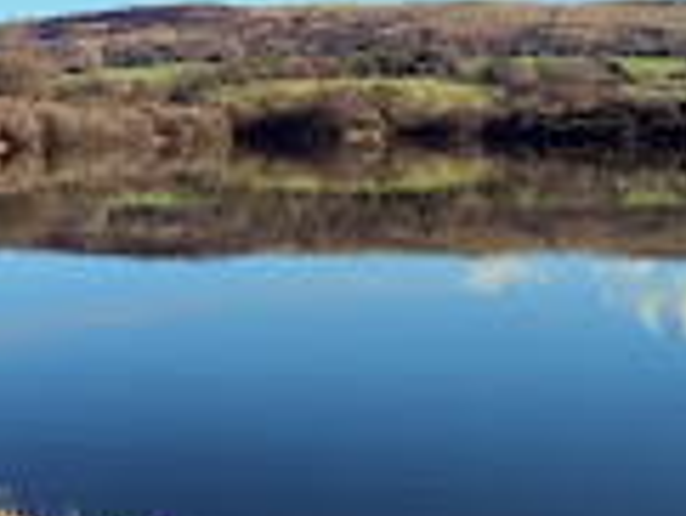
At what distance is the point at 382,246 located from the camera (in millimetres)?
47893

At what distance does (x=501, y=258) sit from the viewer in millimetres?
44486

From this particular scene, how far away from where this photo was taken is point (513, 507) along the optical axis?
17043mm

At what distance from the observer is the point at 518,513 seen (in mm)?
16806

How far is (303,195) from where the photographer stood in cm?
7300

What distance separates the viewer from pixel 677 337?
96.3 ft

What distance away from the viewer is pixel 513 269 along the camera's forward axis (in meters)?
41.5

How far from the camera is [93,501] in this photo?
57.4 ft

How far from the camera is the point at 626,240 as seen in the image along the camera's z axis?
166 ft
